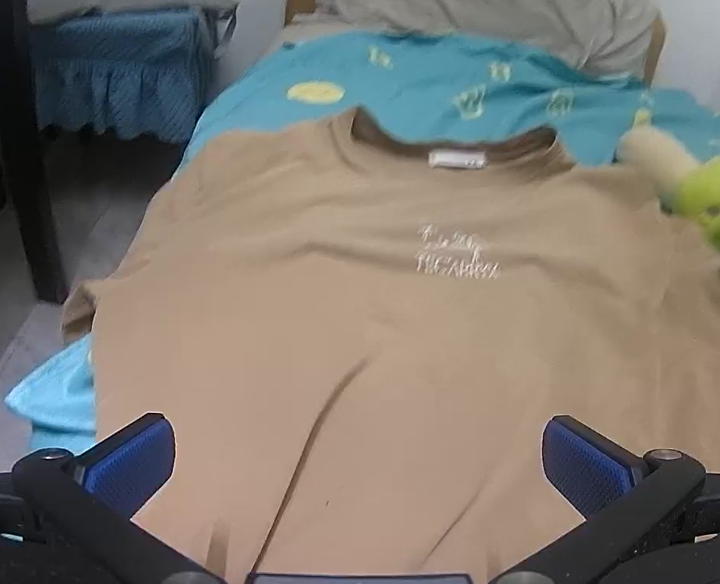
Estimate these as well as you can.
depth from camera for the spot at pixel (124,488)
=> Approx. 10.6 centimetres.
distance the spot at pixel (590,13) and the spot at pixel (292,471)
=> Approx. 105.9 centimetres.
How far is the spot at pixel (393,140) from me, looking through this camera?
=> Approx. 54.8 centimetres.
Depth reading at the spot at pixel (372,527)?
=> Approx. 24.4 centimetres.
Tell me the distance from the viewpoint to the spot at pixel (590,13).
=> Approx. 96.2 centimetres.
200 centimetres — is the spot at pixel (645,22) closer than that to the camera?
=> Yes.
